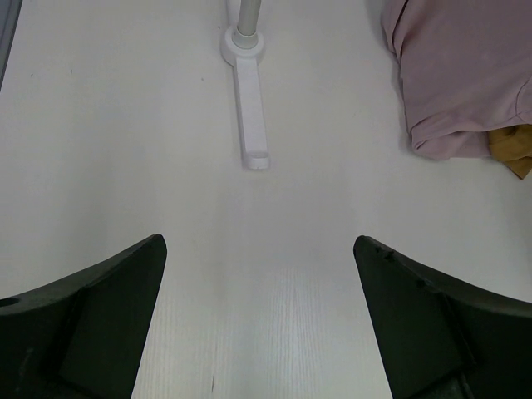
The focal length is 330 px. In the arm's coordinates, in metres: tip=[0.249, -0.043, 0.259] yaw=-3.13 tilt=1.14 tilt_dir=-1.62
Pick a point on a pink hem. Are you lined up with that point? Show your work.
Pink hem: pixel (457, 75)
Going straight down, the gripper lands at: (233, 274)
Gap right in the image ≈ 0.256 m
Gap up in the image ≈ 0.237 m
Image right, in the arm's axes = (cos(yaw), sin(yaw)) = (cos(-3.13), sin(-3.13)) = (-1.000, -0.012)
Image up, in the arm's axes = (-sin(yaw), cos(yaw)) = (0.012, -1.000)
Move = gap right · image right + gap up · image up = 0.256 · (-1.000, -0.012) + 0.237 · (0.012, -1.000) = (-0.253, -0.240) m
Target = tip + move = (0.249, -0.043) + (-0.253, -0.240) = (-0.004, -0.283) m
Length of the move = √((-0.253)² + (-0.240)²) = 0.349 m
Lined up (within 0.02 m)? 0.349 ≥ 0.02, so no
